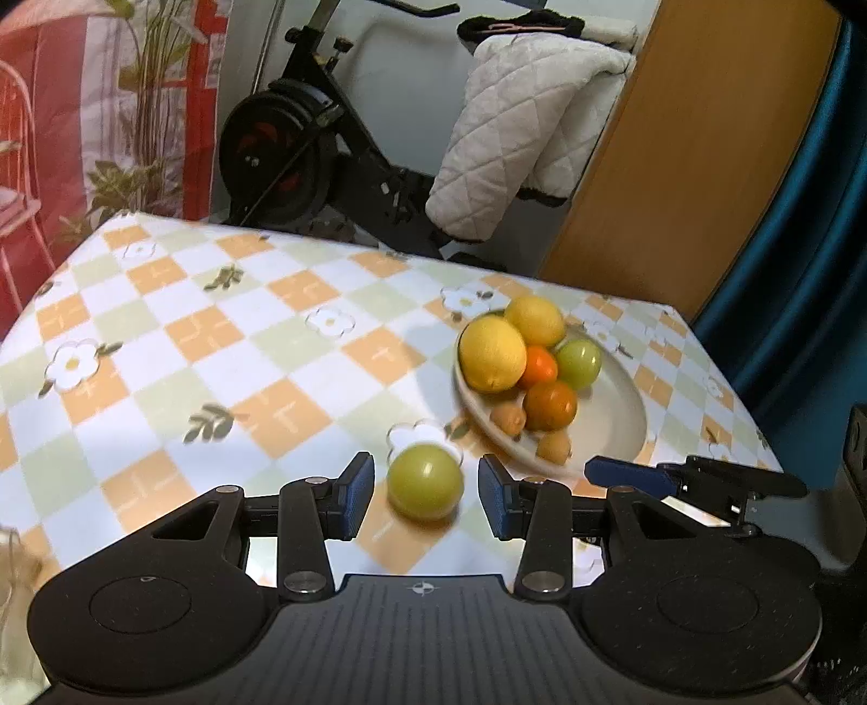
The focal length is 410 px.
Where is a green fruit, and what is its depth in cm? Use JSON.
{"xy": [426, 480], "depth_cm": 22.8}
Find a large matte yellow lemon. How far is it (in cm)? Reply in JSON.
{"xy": [492, 351], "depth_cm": 31.0}
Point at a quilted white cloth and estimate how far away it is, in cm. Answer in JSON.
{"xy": [540, 96], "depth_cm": 61.6}
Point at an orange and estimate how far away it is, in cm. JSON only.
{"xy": [540, 368], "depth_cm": 33.8}
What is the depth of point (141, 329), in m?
0.288
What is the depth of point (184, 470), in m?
0.224
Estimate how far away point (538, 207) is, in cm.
119.6
